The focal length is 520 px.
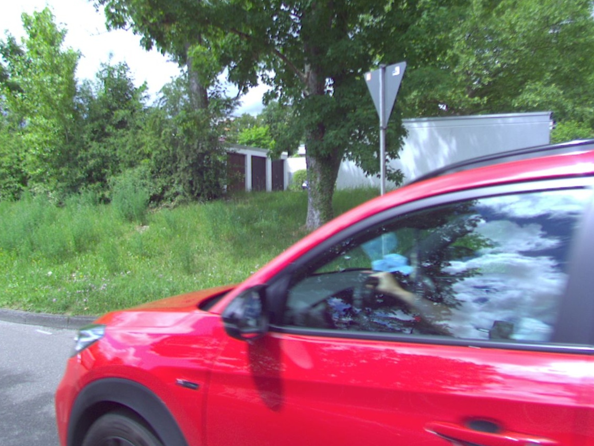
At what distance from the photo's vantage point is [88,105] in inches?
675

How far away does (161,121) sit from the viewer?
13982mm

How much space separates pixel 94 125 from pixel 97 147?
1072mm

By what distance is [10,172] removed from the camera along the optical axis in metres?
20.7

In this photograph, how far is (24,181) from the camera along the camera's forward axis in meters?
20.9

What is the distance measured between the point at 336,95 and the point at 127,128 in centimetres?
760

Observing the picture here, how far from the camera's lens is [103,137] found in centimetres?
1612

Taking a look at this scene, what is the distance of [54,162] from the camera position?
52.8ft

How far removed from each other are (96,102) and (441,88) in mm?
11576

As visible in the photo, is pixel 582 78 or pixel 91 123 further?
pixel 582 78

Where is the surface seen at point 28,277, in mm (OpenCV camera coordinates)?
(-4707, 934, 8692)

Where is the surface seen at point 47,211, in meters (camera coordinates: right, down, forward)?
(-6.49, -0.28, 12.88)

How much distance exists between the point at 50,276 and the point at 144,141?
6363mm

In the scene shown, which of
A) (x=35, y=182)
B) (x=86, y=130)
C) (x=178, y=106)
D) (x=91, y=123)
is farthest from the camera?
(x=35, y=182)

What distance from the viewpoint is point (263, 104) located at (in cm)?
1282

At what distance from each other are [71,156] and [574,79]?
83.9 feet

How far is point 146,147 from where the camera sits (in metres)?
13.7

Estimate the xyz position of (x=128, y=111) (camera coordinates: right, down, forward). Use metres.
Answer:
(-5.64, -3.64, 16.81)

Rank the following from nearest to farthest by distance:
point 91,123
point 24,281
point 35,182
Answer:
point 24,281 → point 91,123 → point 35,182

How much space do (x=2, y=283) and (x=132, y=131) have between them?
9.16m

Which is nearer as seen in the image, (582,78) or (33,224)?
(33,224)

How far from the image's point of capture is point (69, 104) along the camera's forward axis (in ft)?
50.7

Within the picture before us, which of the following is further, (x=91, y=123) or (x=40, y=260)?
(x=91, y=123)
